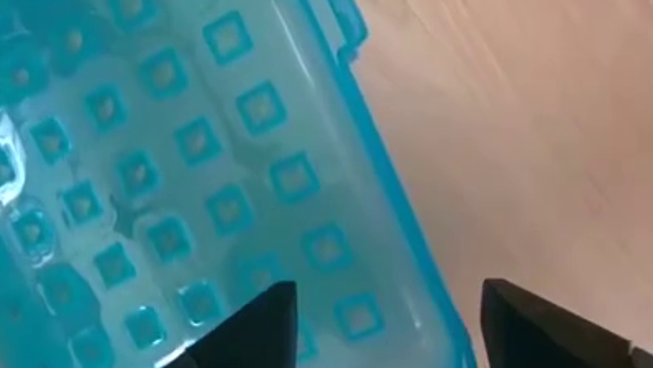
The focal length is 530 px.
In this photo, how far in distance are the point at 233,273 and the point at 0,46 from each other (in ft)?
0.273

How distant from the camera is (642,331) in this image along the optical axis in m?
0.131

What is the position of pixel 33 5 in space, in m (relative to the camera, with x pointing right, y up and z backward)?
(-0.074, 0.045, -0.140)

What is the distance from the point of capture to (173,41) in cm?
13.8

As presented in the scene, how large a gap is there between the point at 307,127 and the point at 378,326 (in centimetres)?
5.4

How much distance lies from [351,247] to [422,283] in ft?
0.067

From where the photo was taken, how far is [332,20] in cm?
13.7

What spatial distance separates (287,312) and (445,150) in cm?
6.6

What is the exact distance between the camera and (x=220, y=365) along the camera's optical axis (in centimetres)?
6.8

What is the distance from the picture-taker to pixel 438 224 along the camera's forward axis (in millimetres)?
135

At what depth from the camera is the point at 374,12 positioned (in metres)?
0.137

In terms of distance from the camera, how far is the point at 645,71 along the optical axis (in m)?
0.132

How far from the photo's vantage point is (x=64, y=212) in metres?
0.140

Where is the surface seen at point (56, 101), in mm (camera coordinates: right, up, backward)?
(-69, 21, -140)

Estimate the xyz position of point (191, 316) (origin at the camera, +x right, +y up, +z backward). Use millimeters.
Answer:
(-35, -35, -138)

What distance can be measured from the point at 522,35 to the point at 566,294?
0.220 ft

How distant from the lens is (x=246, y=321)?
8.4 centimetres
